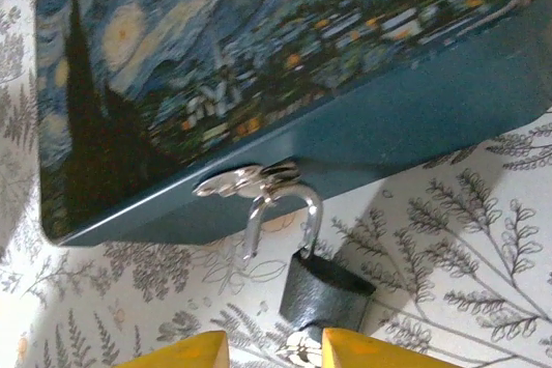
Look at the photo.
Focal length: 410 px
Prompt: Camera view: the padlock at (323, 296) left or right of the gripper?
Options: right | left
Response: right

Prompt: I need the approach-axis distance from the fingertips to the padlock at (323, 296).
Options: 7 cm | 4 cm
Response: 4 cm

